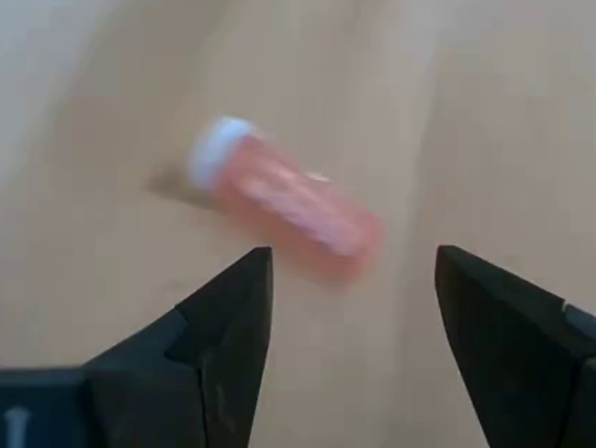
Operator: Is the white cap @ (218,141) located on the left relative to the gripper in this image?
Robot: Yes
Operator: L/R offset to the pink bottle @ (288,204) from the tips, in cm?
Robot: 2.2 centimetres left
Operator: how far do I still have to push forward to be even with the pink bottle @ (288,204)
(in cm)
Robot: 6.1 centimetres
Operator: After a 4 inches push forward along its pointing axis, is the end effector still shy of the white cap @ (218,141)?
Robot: No
